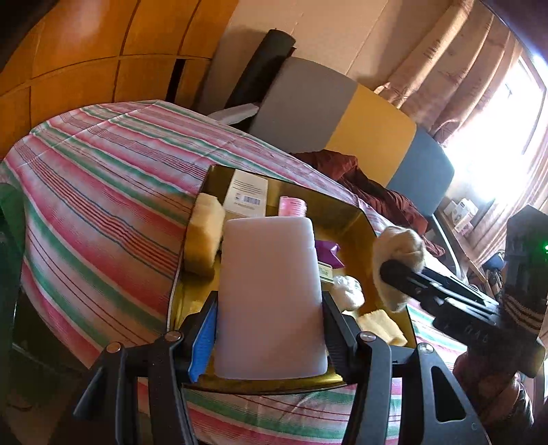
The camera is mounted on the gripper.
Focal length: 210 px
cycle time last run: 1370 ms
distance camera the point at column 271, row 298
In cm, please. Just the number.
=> 10.5
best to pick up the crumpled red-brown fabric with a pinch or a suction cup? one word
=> pinch
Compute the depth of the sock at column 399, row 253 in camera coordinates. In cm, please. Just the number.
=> 13.9
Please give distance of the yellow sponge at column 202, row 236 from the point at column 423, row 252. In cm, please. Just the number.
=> 18.5
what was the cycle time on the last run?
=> The last run's cycle time was 1370 ms.
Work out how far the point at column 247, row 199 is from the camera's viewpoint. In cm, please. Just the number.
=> 25.1
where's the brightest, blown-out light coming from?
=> window at upper right
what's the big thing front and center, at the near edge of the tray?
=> It's a large white rounded block or container, held between dark gripper fingers.
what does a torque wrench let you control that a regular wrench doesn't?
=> how tight the fastener gets
